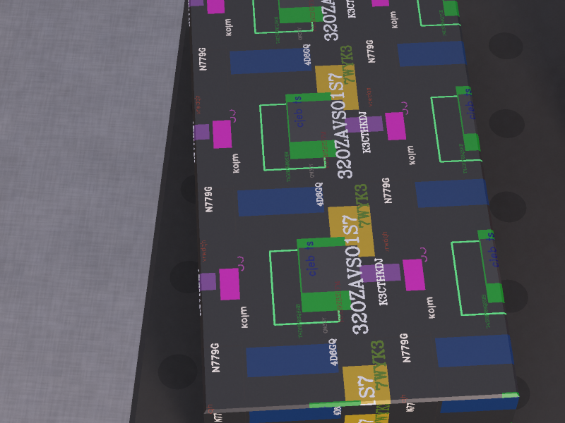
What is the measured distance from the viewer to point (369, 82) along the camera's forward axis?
0.504 m

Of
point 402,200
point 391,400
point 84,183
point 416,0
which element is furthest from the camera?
point 84,183

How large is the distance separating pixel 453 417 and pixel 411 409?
0.045 ft

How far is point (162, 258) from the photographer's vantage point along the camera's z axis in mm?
516

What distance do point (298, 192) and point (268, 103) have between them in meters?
0.035

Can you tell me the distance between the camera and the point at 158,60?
1.557 m

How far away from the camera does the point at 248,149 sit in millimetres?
490

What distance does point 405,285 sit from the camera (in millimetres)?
464

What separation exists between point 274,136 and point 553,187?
10.2 centimetres

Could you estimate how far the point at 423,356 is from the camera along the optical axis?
1.480 feet

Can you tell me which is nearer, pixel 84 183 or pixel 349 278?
pixel 349 278

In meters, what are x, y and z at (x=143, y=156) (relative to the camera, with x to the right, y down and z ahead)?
(-0.130, -0.052, 1.495)

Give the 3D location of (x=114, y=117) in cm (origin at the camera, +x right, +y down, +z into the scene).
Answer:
(-16.1, -9.0, 151.9)

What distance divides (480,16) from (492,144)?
0.056 meters

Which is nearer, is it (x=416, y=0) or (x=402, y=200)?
(x=402, y=200)

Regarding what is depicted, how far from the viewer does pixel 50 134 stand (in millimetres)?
1508

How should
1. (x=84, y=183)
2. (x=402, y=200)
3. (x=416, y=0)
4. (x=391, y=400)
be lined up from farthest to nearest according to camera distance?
1. (x=84, y=183)
2. (x=416, y=0)
3. (x=402, y=200)
4. (x=391, y=400)

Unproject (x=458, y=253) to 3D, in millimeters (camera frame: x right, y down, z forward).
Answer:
(52, 12, 470)

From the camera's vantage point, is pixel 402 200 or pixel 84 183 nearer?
pixel 402 200

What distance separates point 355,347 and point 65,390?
0.939 meters

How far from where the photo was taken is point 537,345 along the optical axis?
499mm

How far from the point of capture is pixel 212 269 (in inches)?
18.36
